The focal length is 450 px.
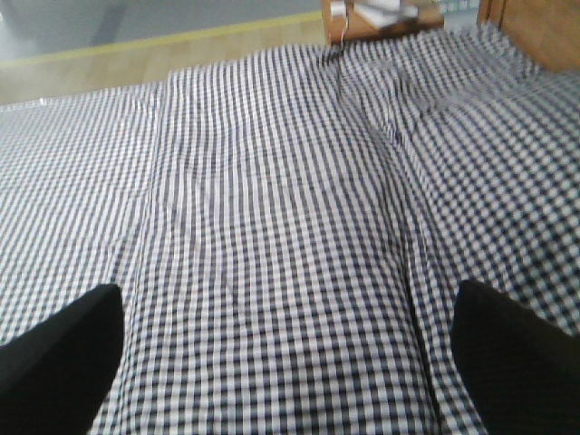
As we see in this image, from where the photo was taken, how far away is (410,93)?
3.865 ft

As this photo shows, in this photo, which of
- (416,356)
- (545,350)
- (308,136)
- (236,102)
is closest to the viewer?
(545,350)

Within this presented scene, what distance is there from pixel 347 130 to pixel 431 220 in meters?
0.30

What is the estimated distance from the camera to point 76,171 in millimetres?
1162

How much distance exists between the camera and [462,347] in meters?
0.12

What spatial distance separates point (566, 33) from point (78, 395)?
1199 mm

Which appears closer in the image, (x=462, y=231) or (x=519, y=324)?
(x=519, y=324)

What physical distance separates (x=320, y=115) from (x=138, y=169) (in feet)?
1.57

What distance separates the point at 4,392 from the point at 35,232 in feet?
3.56

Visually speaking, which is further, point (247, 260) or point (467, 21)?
point (467, 21)

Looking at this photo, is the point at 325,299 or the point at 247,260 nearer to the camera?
the point at 325,299

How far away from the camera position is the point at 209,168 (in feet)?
3.36

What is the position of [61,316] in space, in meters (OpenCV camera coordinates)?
(-0.053, 0.026, 0.103)

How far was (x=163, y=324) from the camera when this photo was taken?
0.74 metres

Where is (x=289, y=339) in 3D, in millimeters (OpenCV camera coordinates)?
(-3, 203, 671)

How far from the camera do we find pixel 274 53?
136.5cm

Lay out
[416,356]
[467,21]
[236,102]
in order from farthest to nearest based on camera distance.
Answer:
[467,21], [236,102], [416,356]

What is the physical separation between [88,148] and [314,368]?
0.92 m

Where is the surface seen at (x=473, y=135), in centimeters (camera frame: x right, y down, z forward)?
(35.1, -13.2, 87.5)

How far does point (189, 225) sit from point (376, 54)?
2.701ft

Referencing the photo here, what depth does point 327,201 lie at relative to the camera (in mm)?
874

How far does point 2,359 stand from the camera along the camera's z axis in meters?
0.08

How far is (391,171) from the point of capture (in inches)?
38.06
